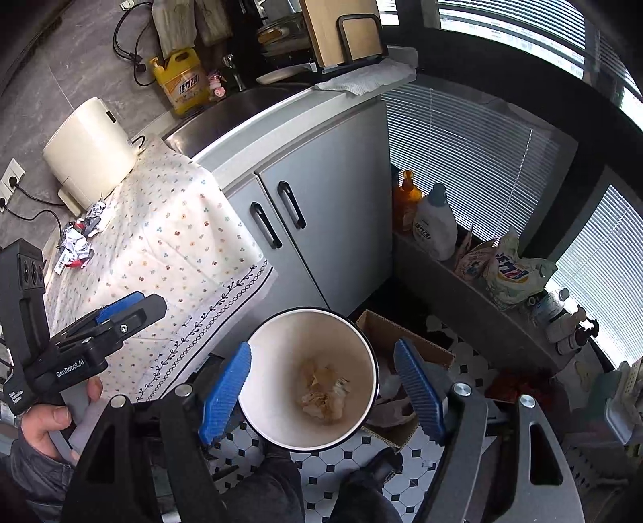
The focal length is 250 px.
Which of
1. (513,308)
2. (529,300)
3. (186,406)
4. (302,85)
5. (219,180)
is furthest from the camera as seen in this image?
(513,308)

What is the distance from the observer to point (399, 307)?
1.04m

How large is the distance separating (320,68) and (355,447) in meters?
1.21

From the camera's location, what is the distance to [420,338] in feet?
1.94

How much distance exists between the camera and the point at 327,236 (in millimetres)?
590

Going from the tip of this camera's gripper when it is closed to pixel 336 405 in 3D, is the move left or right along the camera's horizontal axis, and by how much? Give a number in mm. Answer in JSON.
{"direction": "right", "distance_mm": 35}

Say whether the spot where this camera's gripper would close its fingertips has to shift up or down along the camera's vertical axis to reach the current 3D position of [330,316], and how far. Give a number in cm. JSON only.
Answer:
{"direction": "down", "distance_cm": 3.1}

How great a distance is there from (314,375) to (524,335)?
0.65 metres

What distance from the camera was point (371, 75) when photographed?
36.5cm

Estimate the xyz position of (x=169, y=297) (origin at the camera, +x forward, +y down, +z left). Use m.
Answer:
(0.345, 0.035, 0.245)

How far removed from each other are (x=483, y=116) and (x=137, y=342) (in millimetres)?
841

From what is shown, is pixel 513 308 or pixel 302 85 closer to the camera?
pixel 302 85

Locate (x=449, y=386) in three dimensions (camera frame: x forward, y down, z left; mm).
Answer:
(77, 42, -48)

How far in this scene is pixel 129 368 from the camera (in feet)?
1.11

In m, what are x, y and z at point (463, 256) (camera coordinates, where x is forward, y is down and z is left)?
(0.642, -0.058, -0.421)

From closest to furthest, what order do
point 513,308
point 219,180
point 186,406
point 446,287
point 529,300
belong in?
point 186,406 → point 219,180 → point 529,300 → point 513,308 → point 446,287

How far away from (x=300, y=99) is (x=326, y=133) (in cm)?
8.5

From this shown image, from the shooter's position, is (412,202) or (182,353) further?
(412,202)

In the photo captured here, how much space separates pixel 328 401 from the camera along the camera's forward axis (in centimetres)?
52.8

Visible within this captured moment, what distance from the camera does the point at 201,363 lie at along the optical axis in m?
0.50

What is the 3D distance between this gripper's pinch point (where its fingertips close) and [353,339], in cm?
27.9

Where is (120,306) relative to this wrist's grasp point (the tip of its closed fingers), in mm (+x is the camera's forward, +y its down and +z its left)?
(57, -6, 202)

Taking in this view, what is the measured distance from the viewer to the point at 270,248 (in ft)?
1.59

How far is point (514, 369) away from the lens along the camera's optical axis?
2.301 ft

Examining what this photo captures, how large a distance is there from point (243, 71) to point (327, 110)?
0.40 meters

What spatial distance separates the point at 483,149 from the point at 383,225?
389 millimetres

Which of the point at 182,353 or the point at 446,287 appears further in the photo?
the point at 446,287
